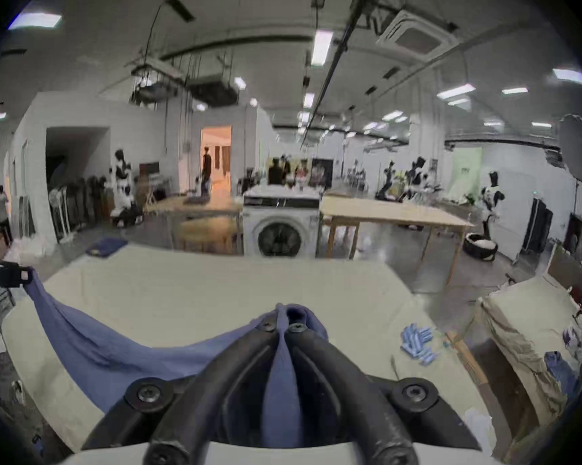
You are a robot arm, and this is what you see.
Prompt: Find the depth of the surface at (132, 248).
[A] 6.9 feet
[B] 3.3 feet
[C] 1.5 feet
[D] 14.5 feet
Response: B

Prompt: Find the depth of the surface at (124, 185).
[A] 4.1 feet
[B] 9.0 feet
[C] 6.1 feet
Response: B

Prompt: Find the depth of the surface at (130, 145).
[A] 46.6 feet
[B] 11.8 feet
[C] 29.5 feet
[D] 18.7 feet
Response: B

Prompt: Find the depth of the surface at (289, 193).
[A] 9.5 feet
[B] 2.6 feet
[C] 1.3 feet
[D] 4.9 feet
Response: D

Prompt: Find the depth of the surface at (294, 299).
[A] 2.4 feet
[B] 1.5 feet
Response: A

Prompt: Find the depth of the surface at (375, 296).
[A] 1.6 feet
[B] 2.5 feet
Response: B

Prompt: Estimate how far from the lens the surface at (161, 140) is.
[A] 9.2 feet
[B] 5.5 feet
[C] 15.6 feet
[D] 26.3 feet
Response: C

